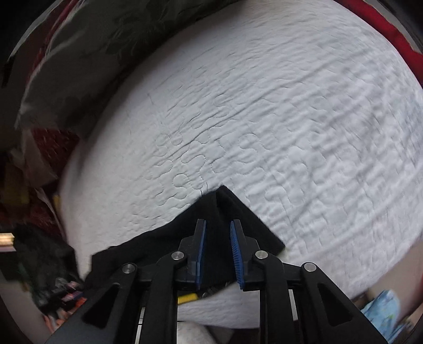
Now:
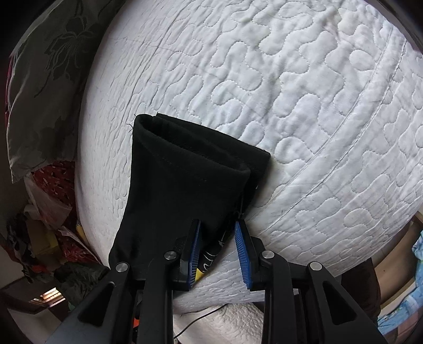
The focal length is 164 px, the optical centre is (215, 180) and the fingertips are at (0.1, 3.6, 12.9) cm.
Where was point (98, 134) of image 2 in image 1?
[134, 146]
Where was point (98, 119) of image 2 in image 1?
[139, 129]
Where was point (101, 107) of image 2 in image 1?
[149, 121]
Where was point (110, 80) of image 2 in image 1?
[171, 103]
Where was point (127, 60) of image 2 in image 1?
[198, 97]
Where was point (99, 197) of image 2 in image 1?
[106, 196]
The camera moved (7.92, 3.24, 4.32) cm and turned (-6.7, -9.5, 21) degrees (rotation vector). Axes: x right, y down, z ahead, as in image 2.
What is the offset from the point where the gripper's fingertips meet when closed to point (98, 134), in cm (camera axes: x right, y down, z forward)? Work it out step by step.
Same point in image 1: (134, 146)
Lens distortion: too large to triangulate
Depth ~ 20.6 cm
Right of the camera ~ -19.1 cm
Down from the camera ~ -7.5 cm
From the fingertips = (right, down, depth) - fingertips = (-19.1, -7.5, 20.6) - (0.1, 3.6, 12.9) = (-19.2, -11.1, 7.7) cm
Between the fingers? no
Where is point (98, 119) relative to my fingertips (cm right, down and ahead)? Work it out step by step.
Same point in image 1: (139, 129)
Lens distortion: too large to triangulate
Depth ~ 19.7 cm
Right of the camera ~ -18.8 cm
Down from the camera ~ -9.9 cm
From the fingertips = (right, down, depth) - fingertips = (-18.8, -9.9, 19.7) - (0.1, 3.6, 12.9) = (-18.9, -13.5, 6.8) cm
Between the fingers? no
